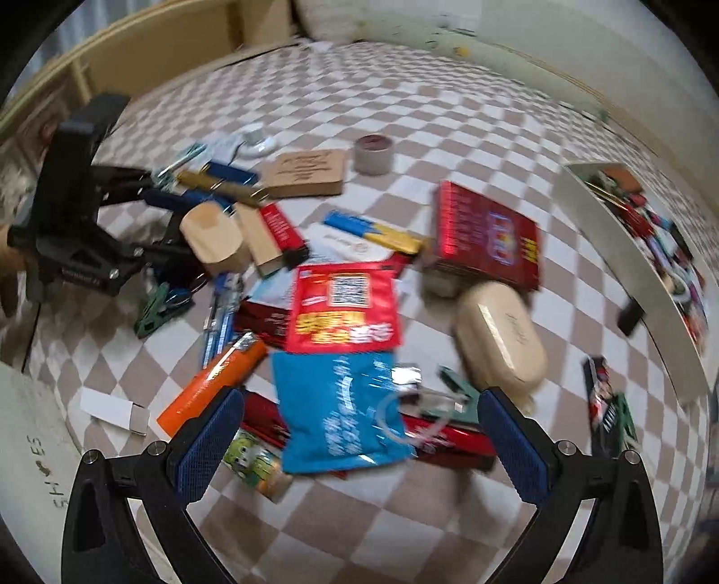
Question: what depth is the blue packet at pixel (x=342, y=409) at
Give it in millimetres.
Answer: 127 millimetres.

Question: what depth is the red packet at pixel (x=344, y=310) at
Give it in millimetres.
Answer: 161 millimetres.

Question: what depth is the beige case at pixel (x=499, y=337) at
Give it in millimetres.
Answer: 135 millimetres.

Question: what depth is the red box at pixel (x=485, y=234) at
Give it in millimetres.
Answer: 159 millimetres.

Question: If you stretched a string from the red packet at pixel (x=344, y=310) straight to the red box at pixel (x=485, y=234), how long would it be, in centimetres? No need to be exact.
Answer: 10 centimetres.

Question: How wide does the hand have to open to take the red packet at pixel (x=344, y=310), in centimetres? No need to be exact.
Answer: 6 centimetres.

